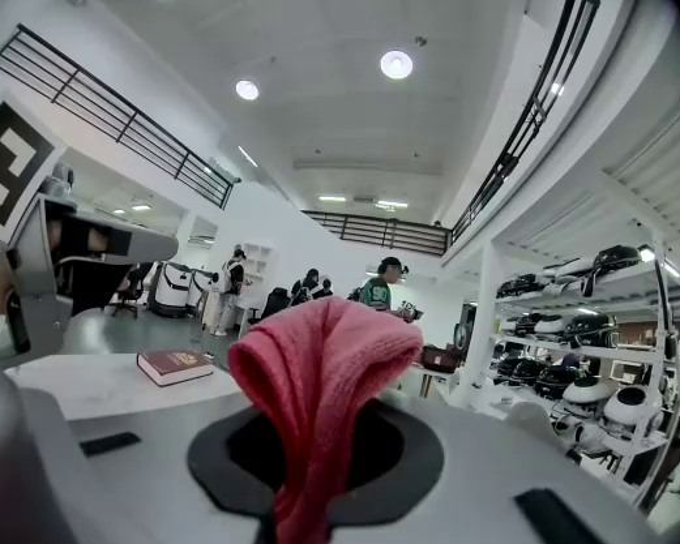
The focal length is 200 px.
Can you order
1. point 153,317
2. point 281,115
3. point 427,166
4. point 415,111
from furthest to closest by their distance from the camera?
point 427,166 > point 281,115 > point 415,111 > point 153,317

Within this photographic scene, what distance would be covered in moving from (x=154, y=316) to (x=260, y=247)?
7.906ft

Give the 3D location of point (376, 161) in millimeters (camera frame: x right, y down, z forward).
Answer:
(1197, -3528, 5839)

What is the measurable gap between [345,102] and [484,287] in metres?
5.019

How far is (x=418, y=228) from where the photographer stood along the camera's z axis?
16.802 ft

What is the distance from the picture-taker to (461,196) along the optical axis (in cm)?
497.6

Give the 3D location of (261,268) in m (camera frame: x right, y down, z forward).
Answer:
(-1.565, -0.090, 3.744)

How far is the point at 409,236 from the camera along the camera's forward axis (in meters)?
5.101

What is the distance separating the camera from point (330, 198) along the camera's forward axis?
8.178 metres

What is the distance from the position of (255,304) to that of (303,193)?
652.9 centimetres

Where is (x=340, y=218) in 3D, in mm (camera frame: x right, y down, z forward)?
(10, -1535, 5551)

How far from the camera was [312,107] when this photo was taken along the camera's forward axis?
4.321m

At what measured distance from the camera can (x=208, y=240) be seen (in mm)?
6209

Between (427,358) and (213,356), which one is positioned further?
(213,356)

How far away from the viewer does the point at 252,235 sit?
394.0cm

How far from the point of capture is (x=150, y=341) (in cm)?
170.3

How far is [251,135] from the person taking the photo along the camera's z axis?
17.325 ft

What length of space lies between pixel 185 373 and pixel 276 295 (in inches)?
129.33

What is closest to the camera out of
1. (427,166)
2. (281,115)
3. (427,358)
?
(427,358)

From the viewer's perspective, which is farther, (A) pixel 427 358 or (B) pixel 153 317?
(B) pixel 153 317

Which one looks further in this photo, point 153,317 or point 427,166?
point 427,166

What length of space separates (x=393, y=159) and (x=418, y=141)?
3.378ft

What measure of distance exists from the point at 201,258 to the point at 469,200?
29.308 ft
